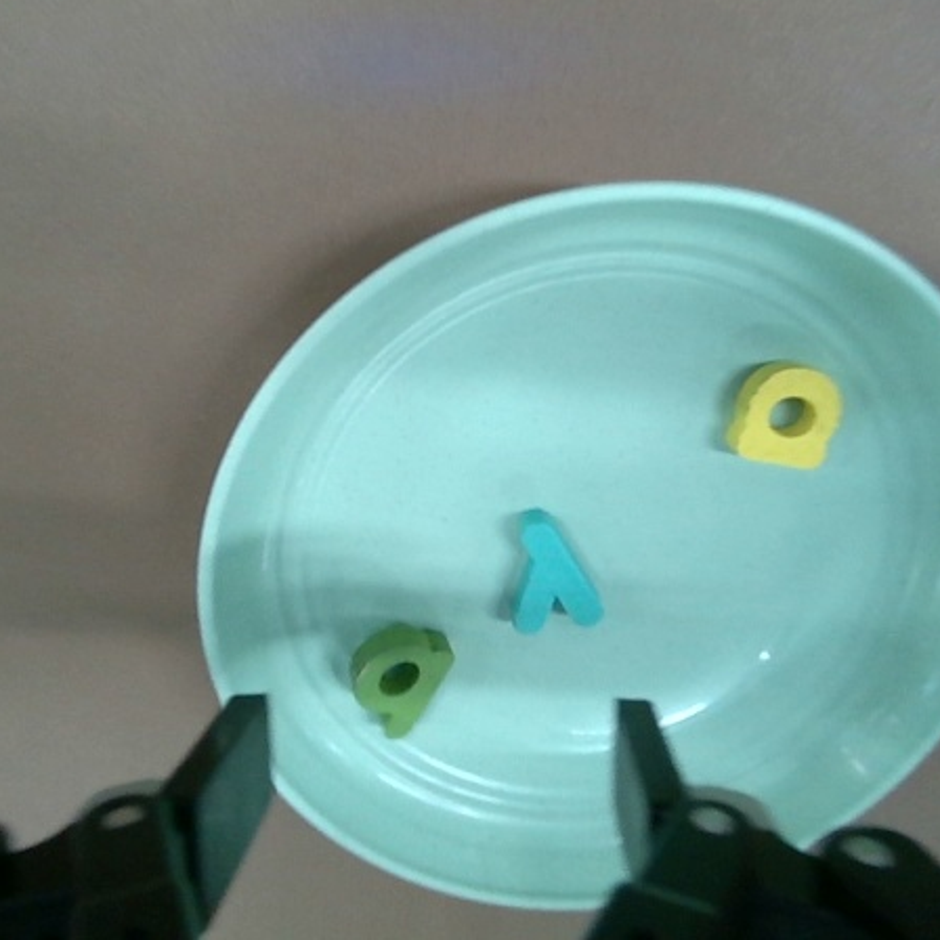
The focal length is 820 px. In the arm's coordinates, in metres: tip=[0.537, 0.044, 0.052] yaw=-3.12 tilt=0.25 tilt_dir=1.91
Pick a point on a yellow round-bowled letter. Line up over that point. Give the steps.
Yellow round-bowled letter: pixel (785, 416)
Where the gripper would land: (440, 597)
Error right in the picture ≈ 0.087 m
Error up in the picture ≈ 0.048 m
Picture right, in the arm's axes = (cos(yaw), sin(yaw)) = (cos(-3.12), sin(-3.12)) = (-1.000, -0.022)
Picture up, in the arm's axes = (-sin(yaw), cos(yaw)) = (0.022, -1.000)
Move = error right · picture right + error up · picture up = 0.087 · (-1.000, -0.022) + 0.048 · (0.022, -1.000) = (-0.086, -0.050) m
Goal = tip + move = (0.537, 0.044) + (-0.086, -0.050) = (0.451, -0.006) m
Length of the move = √((-0.086)² + (-0.050)²) = 0.099 m
Already lined up (within 0.02 m)? 0.099 ≥ 0.02, so no
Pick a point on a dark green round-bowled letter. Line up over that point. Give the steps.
Dark green round-bowled letter: pixel (401, 678)
Where the gripper would land: (440, 597)
Error right in the picture ≈ -0.012 m
Error up in the picture ≈ -0.024 m
Picture right, in the arm's axes = (cos(yaw), sin(yaw)) = (cos(-3.12), sin(-3.12)) = (-1.000, -0.022)
Picture up, in the arm's axes = (-sin(yaw), cos(yaw)) = (0.022, -1.000)
Move = error right · picture right + error up · picture up = -0.012 · (-1.000, -0.022) + (-0.024) · (0.022, -1.000) = (0.011, 0.024) m
Goal = tip + move = (0.537, 0.044) + (0.011, 0.024) = (0.548, 0.068) m
Length of the move = √(0.011² + 0.024²) = 0.026 m
Already lined up (within 0.02 m)? 0.026 ≥ 0.02, so no
